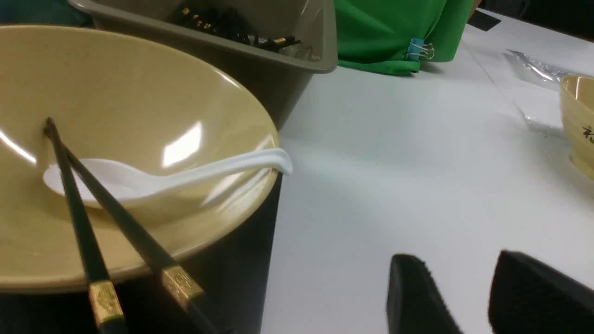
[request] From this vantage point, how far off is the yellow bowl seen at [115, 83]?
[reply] Roughly 321 millimeters
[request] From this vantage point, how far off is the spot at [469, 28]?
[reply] Roughly 1042 millimeters
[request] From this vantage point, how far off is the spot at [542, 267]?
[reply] Roughly 101 millimeters
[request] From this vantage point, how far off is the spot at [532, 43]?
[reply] Roughly 1086 millimeters
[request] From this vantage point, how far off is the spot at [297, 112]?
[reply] Roughly 491 millimeters
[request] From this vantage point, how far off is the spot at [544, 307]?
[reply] Roughly 88 millimeters
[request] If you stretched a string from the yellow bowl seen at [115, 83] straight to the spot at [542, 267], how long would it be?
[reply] Roughly 312 millimeters
